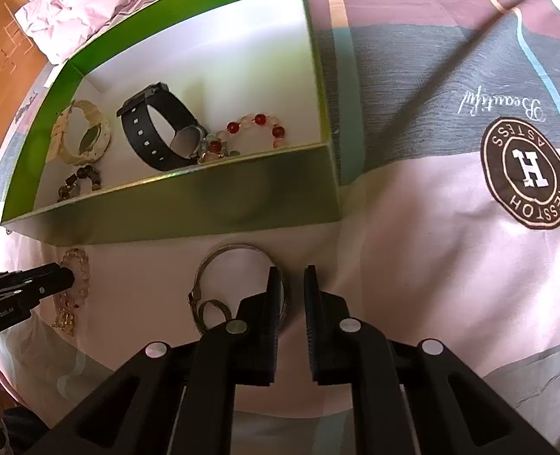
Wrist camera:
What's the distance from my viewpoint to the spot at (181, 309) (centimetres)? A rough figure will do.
15 cm
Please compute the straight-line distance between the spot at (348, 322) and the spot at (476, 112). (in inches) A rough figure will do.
6 in
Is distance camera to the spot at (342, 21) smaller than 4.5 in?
No
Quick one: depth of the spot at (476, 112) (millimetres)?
132 mm
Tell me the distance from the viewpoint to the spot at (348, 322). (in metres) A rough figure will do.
0.08 m
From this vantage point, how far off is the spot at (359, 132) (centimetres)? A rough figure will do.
15 cm
